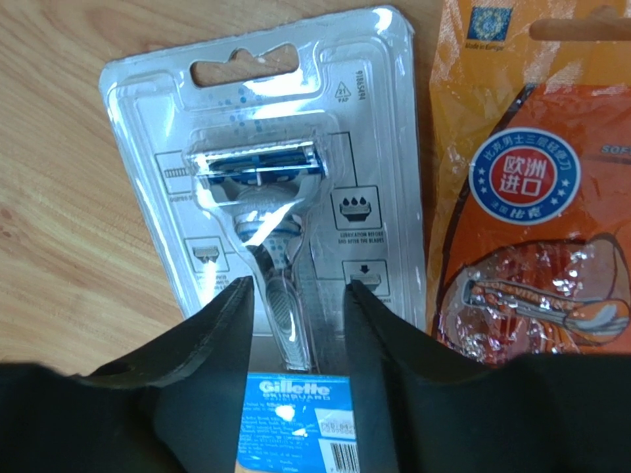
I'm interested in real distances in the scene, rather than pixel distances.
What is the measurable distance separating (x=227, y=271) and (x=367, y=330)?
8.9cm

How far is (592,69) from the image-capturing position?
10.2 centimetres

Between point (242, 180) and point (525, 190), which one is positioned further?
point (242, 180)

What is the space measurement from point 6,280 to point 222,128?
0.495ft

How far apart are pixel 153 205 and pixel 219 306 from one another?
7.1 centimetres

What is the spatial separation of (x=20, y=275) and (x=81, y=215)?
5.9cm

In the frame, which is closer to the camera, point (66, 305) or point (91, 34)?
point (91, 34)

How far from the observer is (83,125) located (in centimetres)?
15.2

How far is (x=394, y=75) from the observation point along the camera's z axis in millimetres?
120

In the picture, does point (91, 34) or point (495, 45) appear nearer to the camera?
point (495, 45)

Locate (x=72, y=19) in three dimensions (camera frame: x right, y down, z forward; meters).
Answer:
(-0.079, -0.071, 0.134)

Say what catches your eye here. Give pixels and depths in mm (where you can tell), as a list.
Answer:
- wood-grain table [1,197]: 178 mm
- glossy orange bag [544,217]: 109 mm
- clear blister pack [267,197]

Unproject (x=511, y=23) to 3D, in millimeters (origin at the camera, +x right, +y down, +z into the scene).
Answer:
(48, -53, 106)

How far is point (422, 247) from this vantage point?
0.474ft

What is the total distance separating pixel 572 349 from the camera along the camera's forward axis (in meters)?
0.127

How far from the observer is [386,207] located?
0.462 ft

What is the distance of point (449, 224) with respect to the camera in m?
0.123

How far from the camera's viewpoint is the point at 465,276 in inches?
5.05
